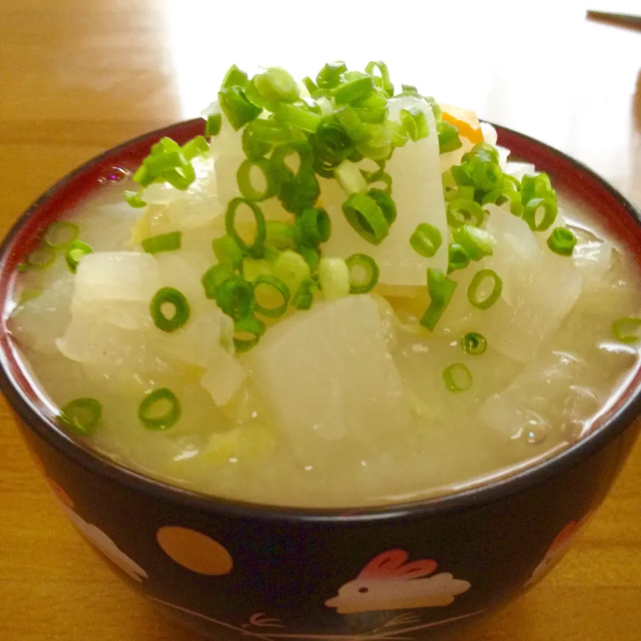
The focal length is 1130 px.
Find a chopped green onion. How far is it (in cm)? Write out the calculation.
Location: (437, 297)
Endpoints: (430, 330), (442, 272)
Size in the image = sqrt((442 - 430)^2 + (330 - 272)^2) = 59 px
Real size: about 1.1 cm
Distance = focal length * real size / size in the image = 1130 * 1.1 / 59 = 21.1 cm
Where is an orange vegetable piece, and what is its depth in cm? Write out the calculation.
Location: (463, 122)
Endpoints: (441, 104), (482, 138)
Size in the image = sqrt((482 - 441)^2 + (138 - 104)^2) = 53 px
Real size: about 1.1 cm
Distance = focal length * real size / size in the image = 1130 * 1.1 / 53 = 23.5 cm
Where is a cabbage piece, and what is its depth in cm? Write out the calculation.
Location: (410, 207)
Endpoints: (379, 282), (427, 104)
Size in the image = sqrt((427 - 379)^2 + (282 - 104)^2) = 184 px
Real size: about 3.4 cm
Distance = focal length * real size / size in the image = 1130 * 3.4 / 184 = 20.9 cm
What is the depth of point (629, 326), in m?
0.21
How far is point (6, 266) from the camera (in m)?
0.22
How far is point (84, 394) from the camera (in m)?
0.20
